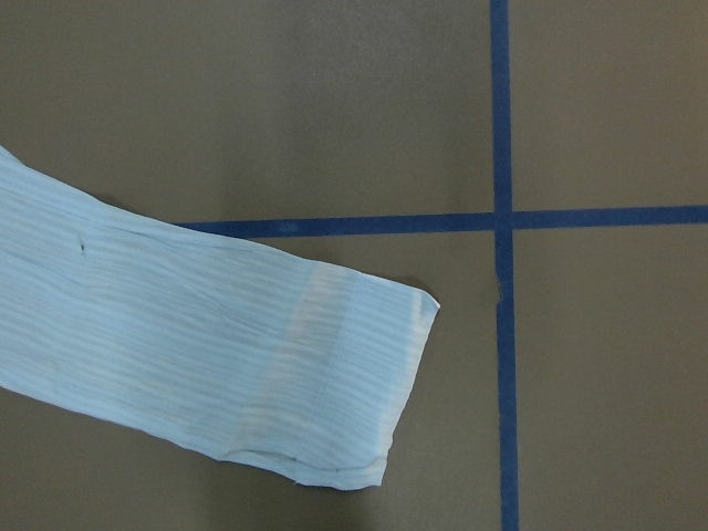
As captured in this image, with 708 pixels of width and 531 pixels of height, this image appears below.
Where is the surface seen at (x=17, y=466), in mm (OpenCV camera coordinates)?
(-200, 120, 300)

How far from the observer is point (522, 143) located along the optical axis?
0.942 feet

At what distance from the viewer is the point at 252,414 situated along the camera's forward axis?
29.2 cm

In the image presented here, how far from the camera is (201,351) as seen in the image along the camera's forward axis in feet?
0.961

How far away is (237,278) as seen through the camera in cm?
29.3

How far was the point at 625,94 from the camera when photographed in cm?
28.5

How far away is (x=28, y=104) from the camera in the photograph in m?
0.294

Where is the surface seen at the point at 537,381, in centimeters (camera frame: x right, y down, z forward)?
(10.4, 6.7, 29.2)

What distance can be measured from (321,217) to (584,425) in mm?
192

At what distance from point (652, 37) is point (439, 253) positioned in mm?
169

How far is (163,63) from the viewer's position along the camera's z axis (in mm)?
291

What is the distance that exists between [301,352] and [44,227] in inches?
6.47

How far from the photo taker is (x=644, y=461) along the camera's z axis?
29.2 centimetres

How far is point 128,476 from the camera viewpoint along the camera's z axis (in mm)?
301

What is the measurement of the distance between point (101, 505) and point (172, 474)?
0.046 metres

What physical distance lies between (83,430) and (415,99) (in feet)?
0.894

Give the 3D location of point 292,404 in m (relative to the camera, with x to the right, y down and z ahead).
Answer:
(-0.036, 0.080, 0.291)

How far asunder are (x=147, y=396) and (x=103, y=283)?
69mm
